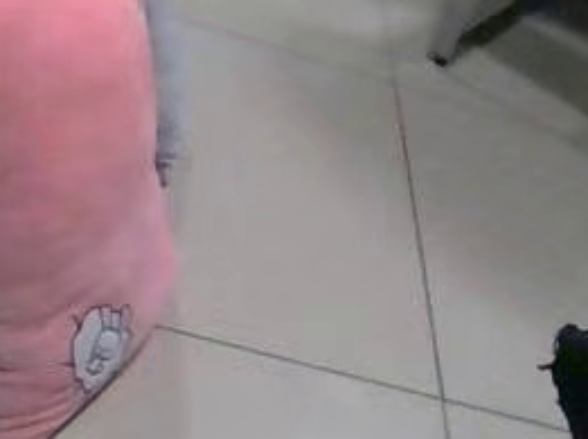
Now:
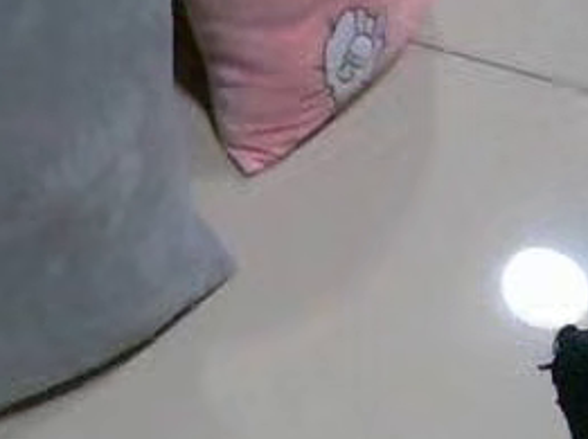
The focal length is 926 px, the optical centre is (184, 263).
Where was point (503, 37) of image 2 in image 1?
[241, 320]
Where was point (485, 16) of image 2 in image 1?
[223, 301]
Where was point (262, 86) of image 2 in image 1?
[11, 383]
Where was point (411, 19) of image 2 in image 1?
[155, 309]
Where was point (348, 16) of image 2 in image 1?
[93, 314]
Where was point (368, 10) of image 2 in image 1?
[113, 306]
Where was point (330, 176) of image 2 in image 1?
out of view
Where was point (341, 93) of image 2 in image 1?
[90, 384]
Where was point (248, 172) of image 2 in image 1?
out of view
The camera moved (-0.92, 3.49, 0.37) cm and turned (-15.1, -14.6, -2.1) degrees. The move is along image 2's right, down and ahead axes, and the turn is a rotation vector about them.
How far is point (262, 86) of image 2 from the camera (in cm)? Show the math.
Same point in image 1: (11, 383)
Lens distortion: small
Without the rotation = (11, 383) rotated by (15.1, 14.6, 2.1) degrees = (251, 134)
Shift in y = 134 − 86 = 48 px
Pixels from centre = 134 − 263 = -129 px
Depth = (focal length × move down − pixels from centre × move ahead) / shift = (926 × 3.49 − (-129) × 0.37) / 48 = (3231.74 − (-47.73)) / 48 = 3279.47 / 48 = 68.3 cm
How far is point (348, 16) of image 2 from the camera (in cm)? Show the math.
Same point in image 1: (93, 314)
Lens distortion: small
Without the rotation = (93, 314) rotated by (15.1, 14.6, 2.1) degrees = (335, 66)
Shift in y = 66 − 16 = 50 px
Pixels from centre = 66 − 263 = -197 px
Depth = (focal length × move down − pixels from centre × move ahead) / shift = (926 × 3.49 − (-197) × 0.37) / 50 = (3231.74 − (-72.89)) / 50 = 3304.63 / 50 = 66.1 cm
